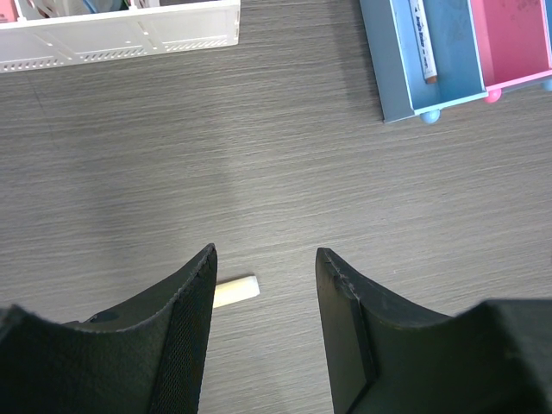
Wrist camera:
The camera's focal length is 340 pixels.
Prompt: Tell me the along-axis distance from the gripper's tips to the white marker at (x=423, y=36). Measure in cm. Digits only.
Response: 30

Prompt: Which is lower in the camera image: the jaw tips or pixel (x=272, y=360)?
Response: pixel (x=272, y=360)

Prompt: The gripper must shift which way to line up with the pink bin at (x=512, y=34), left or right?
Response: right

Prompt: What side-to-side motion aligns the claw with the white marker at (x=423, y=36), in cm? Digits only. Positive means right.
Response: 17

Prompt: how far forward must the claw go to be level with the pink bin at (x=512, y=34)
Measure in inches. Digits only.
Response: 11

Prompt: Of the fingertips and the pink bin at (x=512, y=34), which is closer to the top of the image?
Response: the pink bin at (x=512, y=34)

